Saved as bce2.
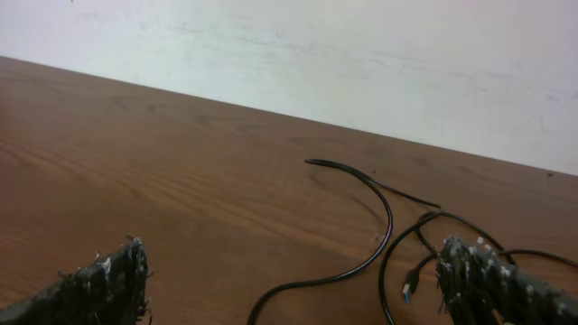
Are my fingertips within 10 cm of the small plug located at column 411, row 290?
Nope.

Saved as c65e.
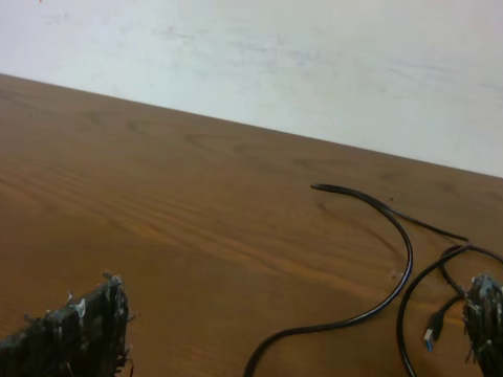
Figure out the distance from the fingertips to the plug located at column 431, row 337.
Around 24.2 cm to the plug located at column 431, row 337.

